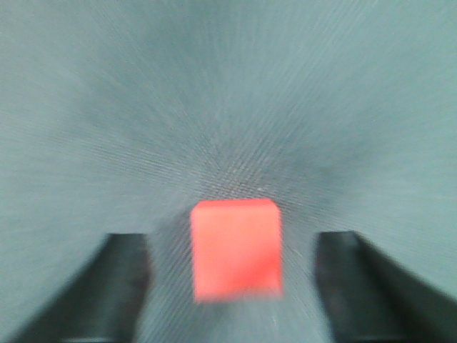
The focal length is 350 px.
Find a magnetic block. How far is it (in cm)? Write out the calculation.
Location: (235, 232)
Opposite edges: (193, 251), (280, 247)
Size in the image = √((280 − 193)² + (251 − 247)²) = 87 px
Actual size ≈ 3.4 cm
Distance = focal length × actual size / size in the image = 350 × 3.4 / 87 = 13.7 cm
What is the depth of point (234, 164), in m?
0.17
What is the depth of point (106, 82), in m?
0.17
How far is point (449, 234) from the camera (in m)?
0.16
